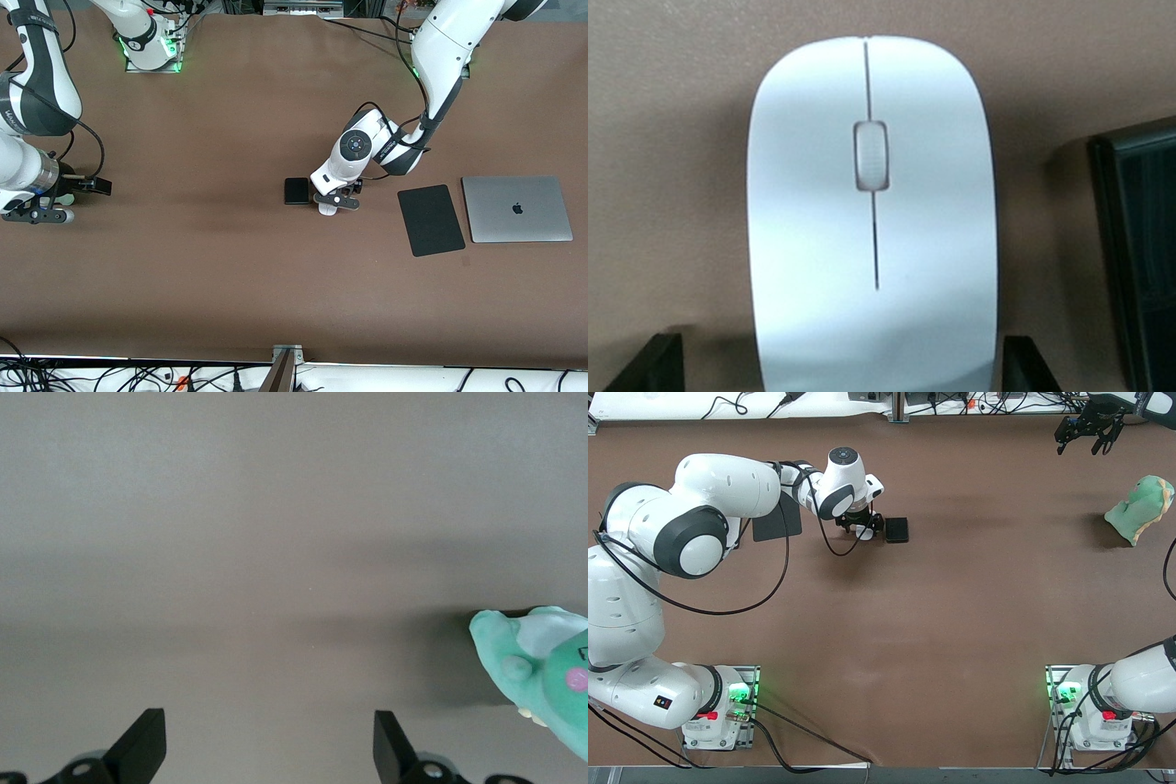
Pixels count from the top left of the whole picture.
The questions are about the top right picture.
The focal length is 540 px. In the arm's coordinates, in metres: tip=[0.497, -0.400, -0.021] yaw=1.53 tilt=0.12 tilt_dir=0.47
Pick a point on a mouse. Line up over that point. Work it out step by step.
Mouse: pixel (871, 246)
Where the gripper would land: (843, 348)
Gap right in the picture ≈ 0.008 m
Gap up in the picture ≈ 0.044 m
Picture right, in the arm's axes = (cos(yaw), sin(yaw)) = (cos(1.53), sin(1.53)) = (0.041, 0.999)
Picture up, in the arm's axes = (-sin(yaw), cos(yaw)) = (-0.999, 0.041)
Move = gap right · picture right + gap up · picture up = 0.008 · (0.041, 0.999) + 0.044 · (-0.999, 0.041) = (-0.044, 0.010) m
Goal = tip + move = (0.497, -0.400) + (-0.044, 0.010) = (0.453, -0.390) m
Length of the move = √((-0.044)² + 0.010²) = 0.045 m
Lined up already (within 0.02 m)? 0.045 ≥ 0.02, so no
